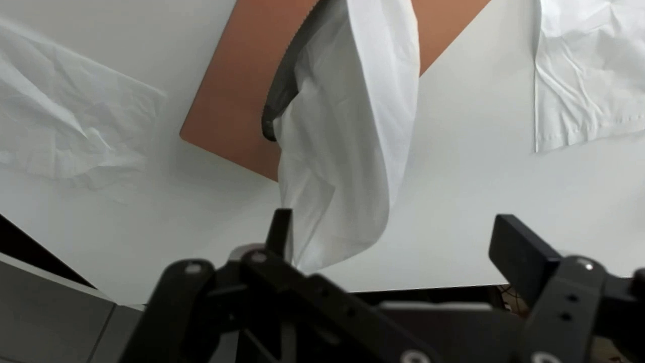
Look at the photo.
Point to a loose tissue, then give the depth in centimetres.
[76, 111], 42.2 centimetres
Given 20 centimetres, is the creased sheet at [592, 81] nearer the camera than that? Return a boolean.
False
Point to a white table.
[468, 166]
